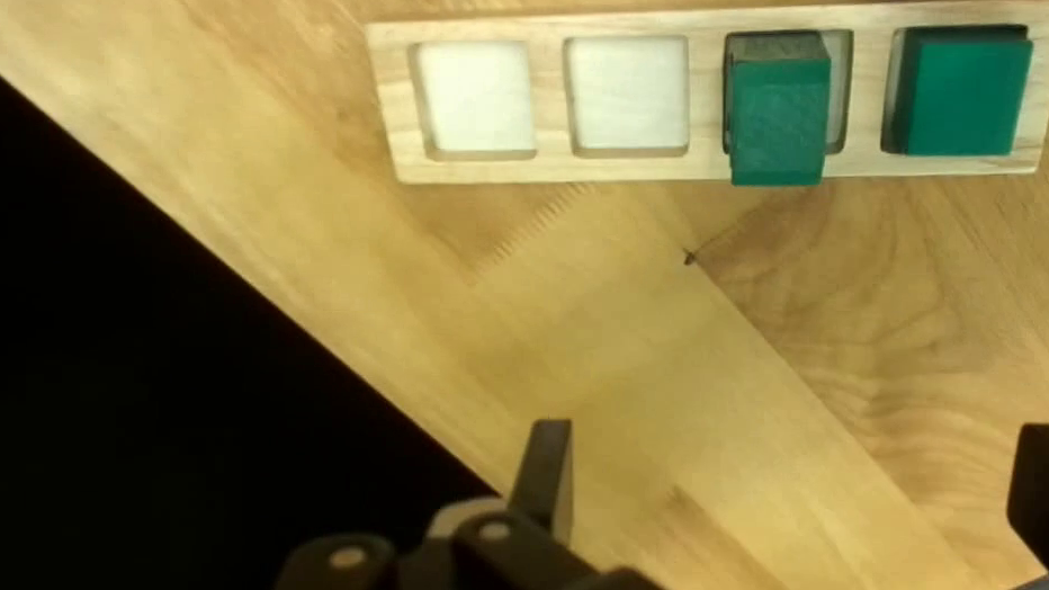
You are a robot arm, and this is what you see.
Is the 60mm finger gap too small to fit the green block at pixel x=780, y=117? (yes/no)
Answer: no
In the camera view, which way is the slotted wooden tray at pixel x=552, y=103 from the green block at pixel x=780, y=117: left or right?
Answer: left
